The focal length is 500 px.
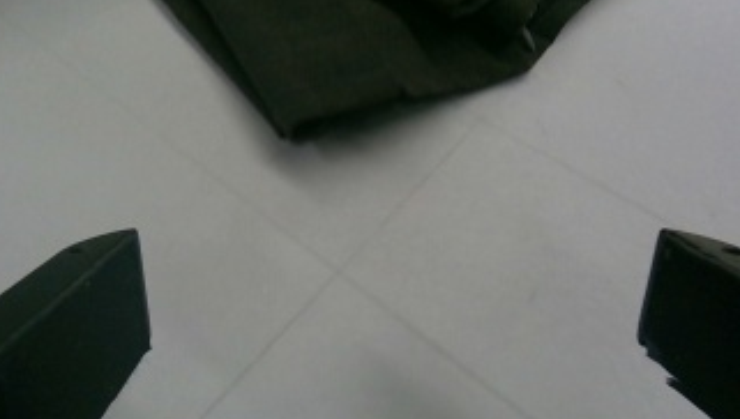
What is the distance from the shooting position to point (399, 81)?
18.1 cm

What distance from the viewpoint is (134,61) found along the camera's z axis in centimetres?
22.7

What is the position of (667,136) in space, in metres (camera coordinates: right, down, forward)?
(0.123, -0.030, 0.213)

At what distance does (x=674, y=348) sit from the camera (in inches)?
3.48

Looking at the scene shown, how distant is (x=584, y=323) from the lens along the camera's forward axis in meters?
0.169

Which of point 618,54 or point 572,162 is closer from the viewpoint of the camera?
point 572,162

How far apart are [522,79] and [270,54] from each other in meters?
0.112

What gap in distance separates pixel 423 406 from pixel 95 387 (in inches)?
4.12

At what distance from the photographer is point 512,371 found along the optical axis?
15.9 cm

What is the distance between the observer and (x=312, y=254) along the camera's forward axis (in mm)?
178

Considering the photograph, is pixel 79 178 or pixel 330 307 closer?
pixel 330 307

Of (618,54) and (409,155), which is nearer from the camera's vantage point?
(409,155)

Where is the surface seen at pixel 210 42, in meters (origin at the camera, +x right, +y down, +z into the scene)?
(-0.073, -0.076, 0.226)

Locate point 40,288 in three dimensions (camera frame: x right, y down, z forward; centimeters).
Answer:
(-4.5, 1.1, 6.6)

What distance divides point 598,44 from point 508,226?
0.376 feet

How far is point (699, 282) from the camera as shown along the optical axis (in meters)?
0.083

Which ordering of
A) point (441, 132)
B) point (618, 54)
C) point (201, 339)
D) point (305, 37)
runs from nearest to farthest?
point (201, 339) < point (305, 37) < point (441, 132) < point (618, 54)

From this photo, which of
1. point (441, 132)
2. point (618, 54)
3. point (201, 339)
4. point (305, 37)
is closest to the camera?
point (201, 339)

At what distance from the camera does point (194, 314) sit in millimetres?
165

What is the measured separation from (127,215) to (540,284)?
15.2 centimetres

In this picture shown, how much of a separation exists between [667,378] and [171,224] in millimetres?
175

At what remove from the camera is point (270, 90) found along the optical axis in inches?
7.19

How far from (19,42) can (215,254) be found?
0.159 meters
